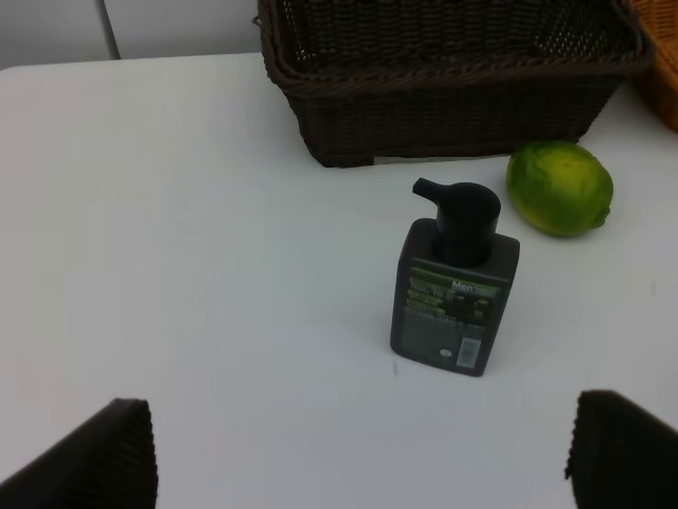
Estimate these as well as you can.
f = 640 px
With y measured downward from the top of the image, whose center has the higher y number, the green citrus or the dark bottle near 458,267? the dark bottle
Suppose the robot picks up the dark bottle near 458,267, then the green citrus. Which way does its hand move between the picks, right or left? right
Suppose a caption reads 'the dark bottle near 458,267 appears on the right side of the green citrus'. Is the caption in error? yes
If you read the image row by row starting at the top edge, which of the green citrus or the dark bottle near 458,267 comes up first? the green citrus
